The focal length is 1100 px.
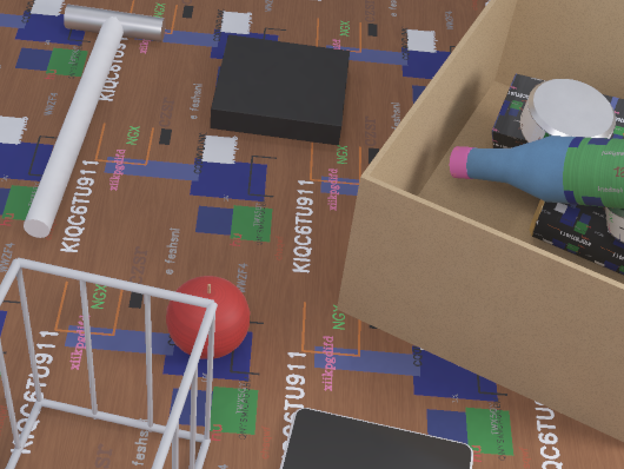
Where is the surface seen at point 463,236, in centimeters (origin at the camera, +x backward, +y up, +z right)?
(-87.6, -0.1, 12.1)

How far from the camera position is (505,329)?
36.27 inches

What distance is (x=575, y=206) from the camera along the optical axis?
1035 mm

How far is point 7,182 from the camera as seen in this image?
1.082 m

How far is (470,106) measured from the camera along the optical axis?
3.889ft

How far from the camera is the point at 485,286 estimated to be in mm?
900

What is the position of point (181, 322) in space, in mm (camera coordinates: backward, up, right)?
(-918, -74, -109)

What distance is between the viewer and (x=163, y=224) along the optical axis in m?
1.063

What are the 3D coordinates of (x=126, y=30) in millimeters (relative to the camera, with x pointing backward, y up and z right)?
(-1238, 229, -208)

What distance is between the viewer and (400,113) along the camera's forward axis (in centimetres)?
121.0

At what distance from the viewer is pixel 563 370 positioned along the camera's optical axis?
92.0 cm

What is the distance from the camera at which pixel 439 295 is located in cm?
93.3
